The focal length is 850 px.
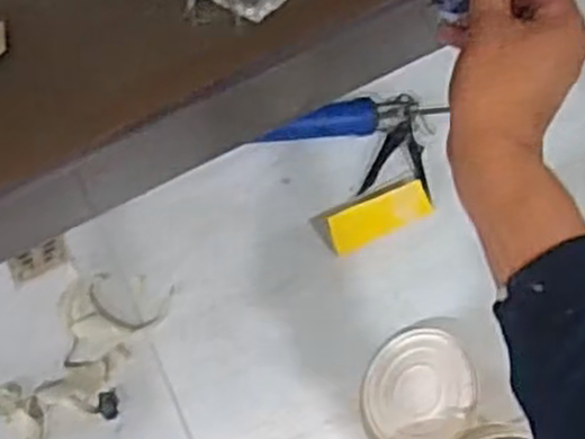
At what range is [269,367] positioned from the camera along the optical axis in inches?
51.33

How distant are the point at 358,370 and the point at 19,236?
0.693m

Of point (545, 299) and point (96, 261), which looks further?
point (96, 261)

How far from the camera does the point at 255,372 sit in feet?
4.282

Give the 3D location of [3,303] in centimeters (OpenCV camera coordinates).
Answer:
(-46.8, 13.6, 135.7)

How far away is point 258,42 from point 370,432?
874 millimetres

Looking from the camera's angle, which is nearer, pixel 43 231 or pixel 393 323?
pixel 43 231

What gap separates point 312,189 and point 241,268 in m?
0.165

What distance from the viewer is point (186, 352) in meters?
1.313

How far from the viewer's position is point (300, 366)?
4.270 feet

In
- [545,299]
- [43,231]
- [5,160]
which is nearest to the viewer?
[545,299]

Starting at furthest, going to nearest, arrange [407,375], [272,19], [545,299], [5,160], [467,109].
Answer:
[407,375]
[5,160]
[272,19]
[467,109]
[545,299]

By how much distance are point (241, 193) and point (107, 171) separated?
25.28 inches

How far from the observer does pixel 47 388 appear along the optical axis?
1.332m

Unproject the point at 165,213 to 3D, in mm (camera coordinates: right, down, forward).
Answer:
(-199, -10, 1324)

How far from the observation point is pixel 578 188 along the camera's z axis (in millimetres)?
1256

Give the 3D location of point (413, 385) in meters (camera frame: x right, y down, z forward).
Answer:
(0.178, 0.245, 1.255)

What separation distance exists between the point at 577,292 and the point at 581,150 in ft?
2.969

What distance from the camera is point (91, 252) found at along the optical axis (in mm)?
1339

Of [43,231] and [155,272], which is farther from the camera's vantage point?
[155,272]

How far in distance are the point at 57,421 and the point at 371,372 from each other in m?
0.498

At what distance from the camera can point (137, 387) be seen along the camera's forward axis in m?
1.317

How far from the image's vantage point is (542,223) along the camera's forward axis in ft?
1.395
